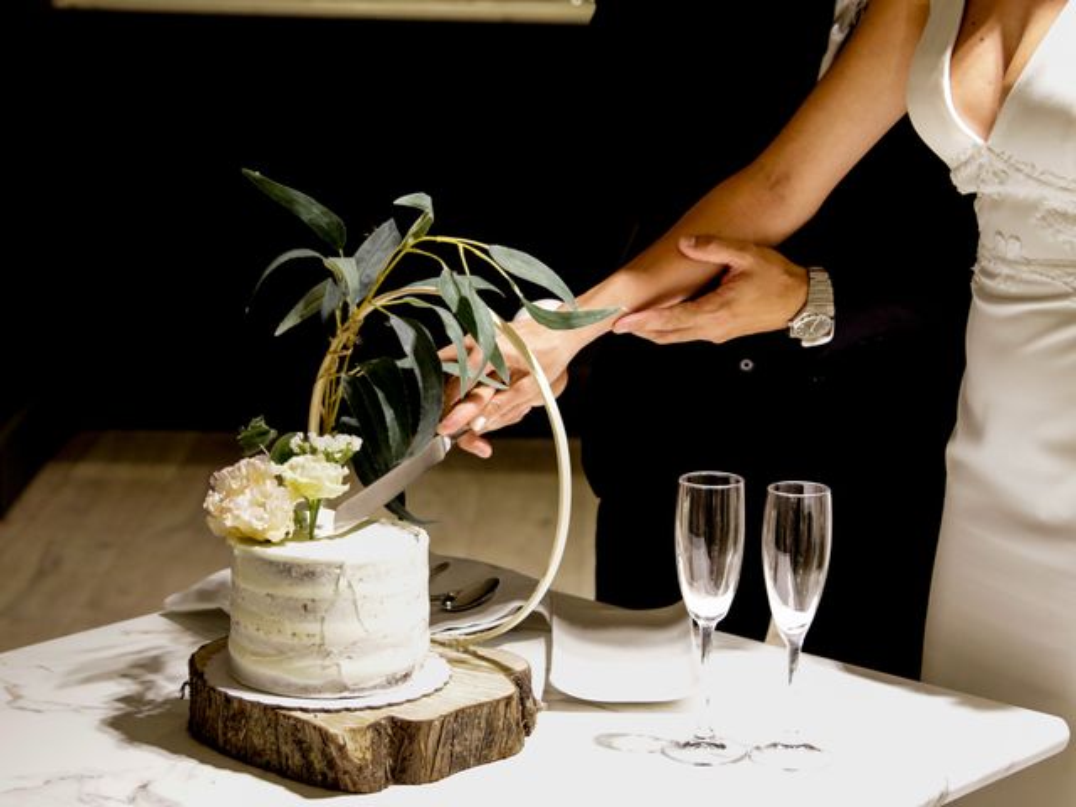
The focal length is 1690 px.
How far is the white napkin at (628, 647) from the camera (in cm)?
174.4
